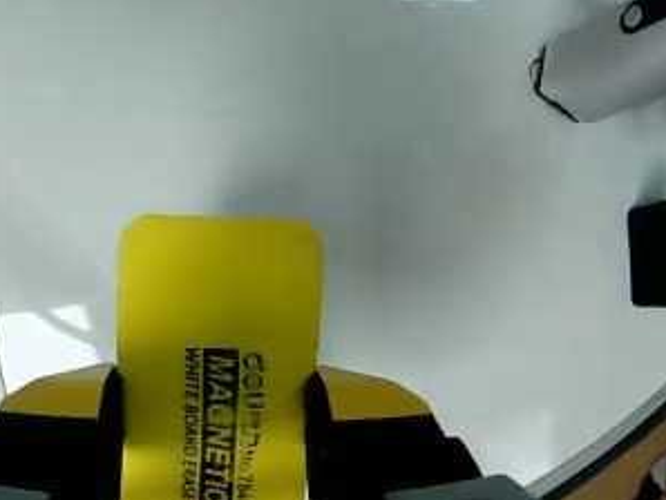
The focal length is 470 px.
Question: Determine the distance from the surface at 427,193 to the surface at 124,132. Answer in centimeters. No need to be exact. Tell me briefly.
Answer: The surface at 124,132 lies at a distance from the surface at 427,193 of about 15 cm.

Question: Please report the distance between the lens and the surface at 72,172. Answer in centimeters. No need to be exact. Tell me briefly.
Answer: Measured from the camera, the surface at 72,172 is 19 cm away.

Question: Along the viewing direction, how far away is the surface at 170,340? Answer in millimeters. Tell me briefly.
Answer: The camera is separated from the surface at 170,340 by 102 mm.

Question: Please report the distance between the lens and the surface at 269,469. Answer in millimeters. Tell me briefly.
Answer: Looking through the camera, the surface at 269,469 is about 113 mm away.

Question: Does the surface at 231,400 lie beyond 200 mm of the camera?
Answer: no

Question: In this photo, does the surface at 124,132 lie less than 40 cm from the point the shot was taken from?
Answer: yes

